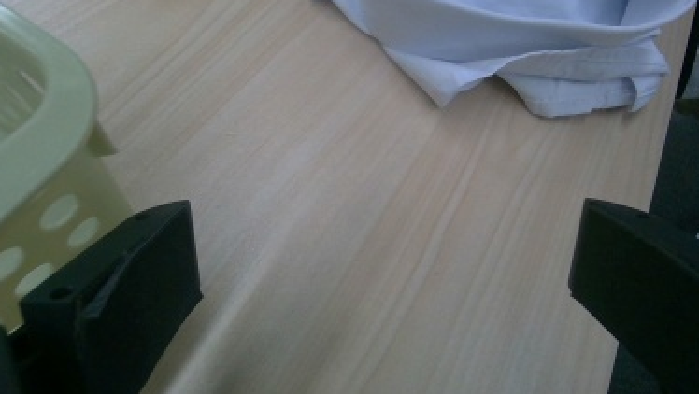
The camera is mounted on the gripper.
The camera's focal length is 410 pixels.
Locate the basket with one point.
column 12, row 180
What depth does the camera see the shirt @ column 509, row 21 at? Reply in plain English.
166 millimeters, roughly.
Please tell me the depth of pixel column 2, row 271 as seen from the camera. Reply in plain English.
Around 86 millimeters.
